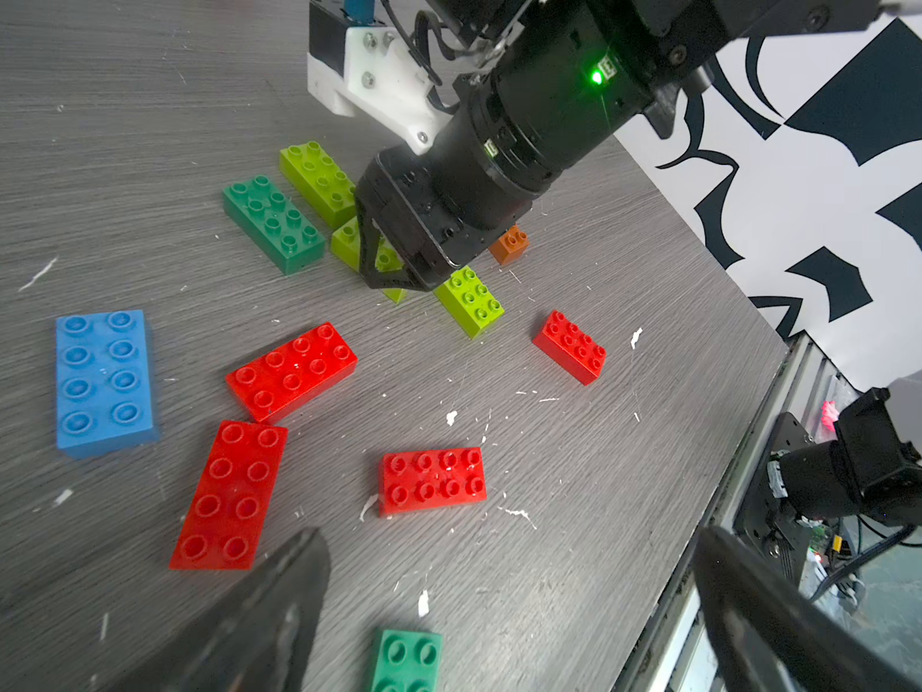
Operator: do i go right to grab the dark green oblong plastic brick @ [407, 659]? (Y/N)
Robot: N
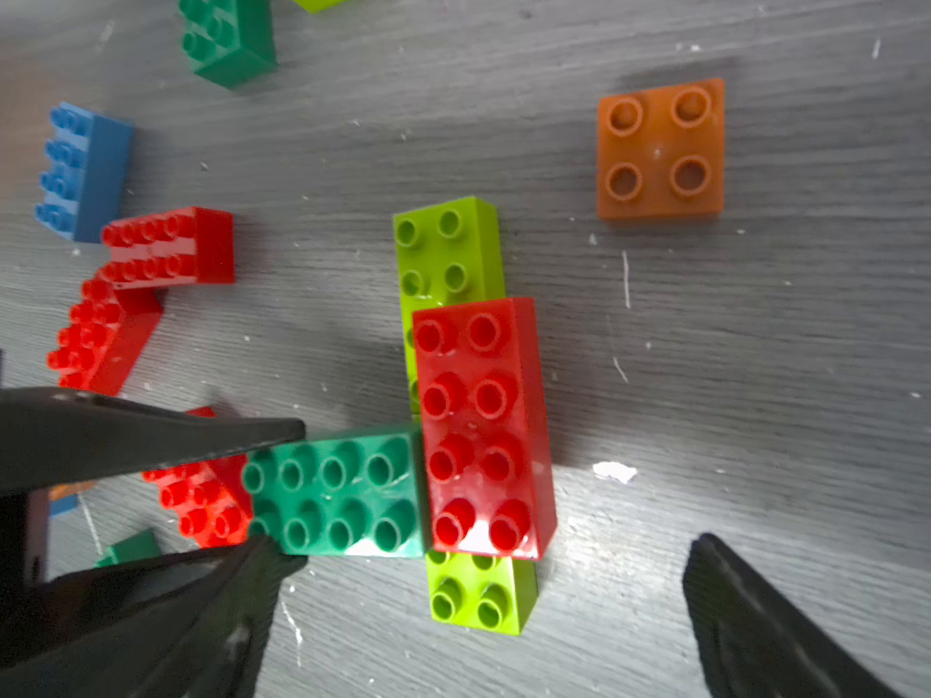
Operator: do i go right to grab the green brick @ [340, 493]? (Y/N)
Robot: N
